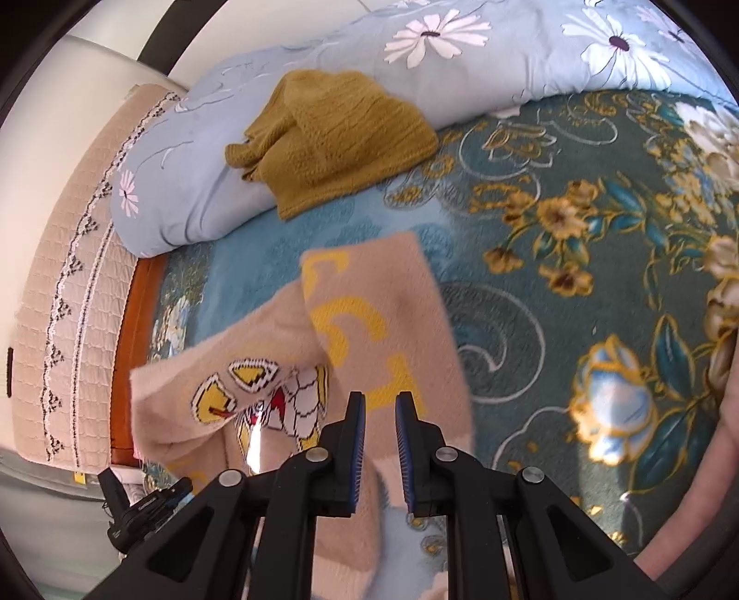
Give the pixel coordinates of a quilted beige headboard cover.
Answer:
(60, 277)

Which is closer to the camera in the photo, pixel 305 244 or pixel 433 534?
pixel 433 534

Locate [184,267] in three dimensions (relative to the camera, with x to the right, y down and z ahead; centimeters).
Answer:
(-59.5, -17.9, 72.7)

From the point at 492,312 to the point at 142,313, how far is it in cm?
115.5

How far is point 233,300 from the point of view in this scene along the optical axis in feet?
1.533

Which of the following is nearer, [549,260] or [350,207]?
[549,260]

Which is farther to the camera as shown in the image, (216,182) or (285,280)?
(216,182)

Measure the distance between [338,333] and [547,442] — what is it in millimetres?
185

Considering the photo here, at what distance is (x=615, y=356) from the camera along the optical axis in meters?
0.146

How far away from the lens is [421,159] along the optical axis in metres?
0.280

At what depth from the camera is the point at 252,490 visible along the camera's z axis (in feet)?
0.222

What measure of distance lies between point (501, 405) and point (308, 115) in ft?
1.283

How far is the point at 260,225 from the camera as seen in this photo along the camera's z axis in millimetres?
477

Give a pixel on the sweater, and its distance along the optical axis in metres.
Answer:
[370, 323], 0.226 metres

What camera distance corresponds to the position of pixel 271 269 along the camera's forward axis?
41.0 centimetres

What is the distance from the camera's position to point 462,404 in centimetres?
19.8

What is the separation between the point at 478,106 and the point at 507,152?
0.077m

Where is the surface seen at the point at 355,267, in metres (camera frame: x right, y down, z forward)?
(-0.016, -0.048, 0.239)

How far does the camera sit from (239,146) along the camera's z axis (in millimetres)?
409
